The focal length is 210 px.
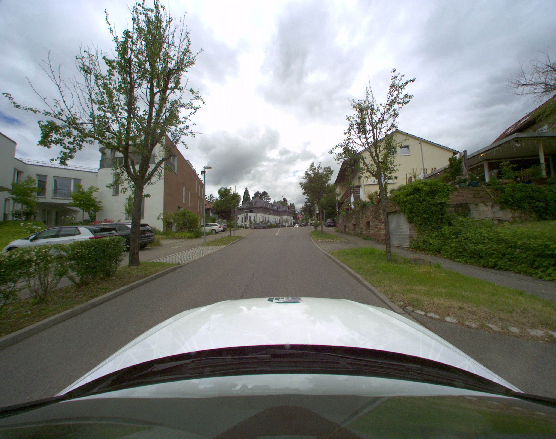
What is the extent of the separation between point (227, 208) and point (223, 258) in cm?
931

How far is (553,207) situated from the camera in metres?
9.22

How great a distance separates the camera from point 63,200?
24.1 metres

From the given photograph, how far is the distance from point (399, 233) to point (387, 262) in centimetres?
744

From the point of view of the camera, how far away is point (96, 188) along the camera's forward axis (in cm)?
2595

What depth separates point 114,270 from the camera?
5.71m

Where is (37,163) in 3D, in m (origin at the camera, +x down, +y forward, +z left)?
(-6.06, 23.41, 27.46)

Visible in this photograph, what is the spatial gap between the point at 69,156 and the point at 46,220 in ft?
116

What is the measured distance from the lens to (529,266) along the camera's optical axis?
16.8ft

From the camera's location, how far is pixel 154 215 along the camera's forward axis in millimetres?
22032

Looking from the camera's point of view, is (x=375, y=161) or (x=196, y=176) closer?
(x=375, y=161)

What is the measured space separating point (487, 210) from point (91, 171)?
37.7m

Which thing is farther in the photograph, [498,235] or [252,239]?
[252,239]

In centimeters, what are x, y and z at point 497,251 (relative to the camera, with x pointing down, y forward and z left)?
(94, 593, -616)

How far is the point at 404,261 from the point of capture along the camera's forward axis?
19.9ft

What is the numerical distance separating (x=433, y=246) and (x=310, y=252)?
5014 mm

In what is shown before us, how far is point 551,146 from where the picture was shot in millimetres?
11055

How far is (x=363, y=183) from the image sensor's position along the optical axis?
2393 cm

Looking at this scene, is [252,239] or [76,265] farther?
[252,239]

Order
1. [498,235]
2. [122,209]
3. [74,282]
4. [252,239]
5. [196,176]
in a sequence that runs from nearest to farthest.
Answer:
[74,282] → [498,235] → [252,239] → [122,209] → [196,176]

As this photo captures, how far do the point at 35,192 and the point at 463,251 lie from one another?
2972 cm

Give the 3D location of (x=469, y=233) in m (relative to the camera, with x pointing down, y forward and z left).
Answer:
(0.53, 7.28, -6.56)

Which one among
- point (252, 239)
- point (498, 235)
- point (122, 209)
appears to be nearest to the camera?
point (498, 235)
